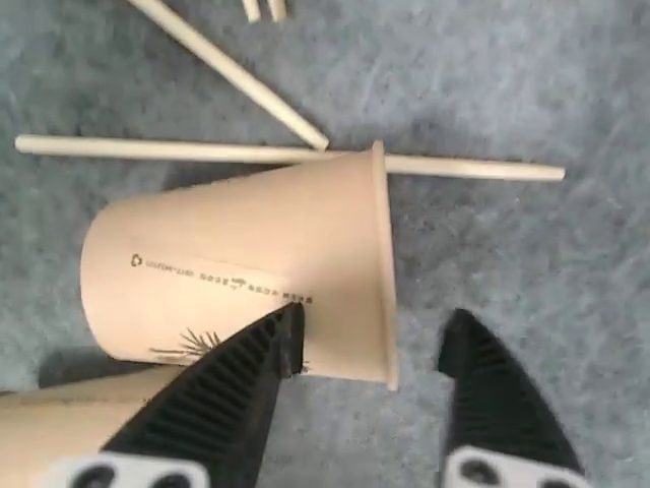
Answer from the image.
- distant one of the single chopstick at (203,151), the surface at (168,327): the single chopstick at (203,151)
- camera depth of the surface at (423,111): 16.3 cm
- deeper object, the surface at (44,326) vs the surface at (105,270): the surface at (44,326)
- sensor-to-surface at (341,281) distance: 11.0 cm
- deeper of the surface at (625,388) and the surface at (207,63): the surface at (625,388)
- direct distance the single chopstick at (203,151)–the surface at (207,63): 3.0 cm
